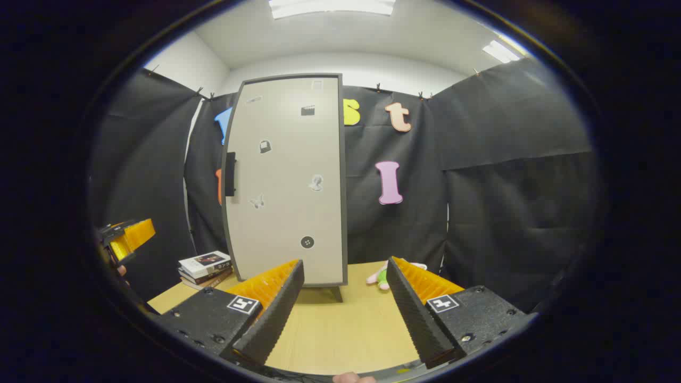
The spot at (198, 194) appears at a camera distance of 0.815 metres.
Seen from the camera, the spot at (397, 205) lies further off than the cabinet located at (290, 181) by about 0.587 metres.
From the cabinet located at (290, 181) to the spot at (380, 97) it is 1.073 metres.
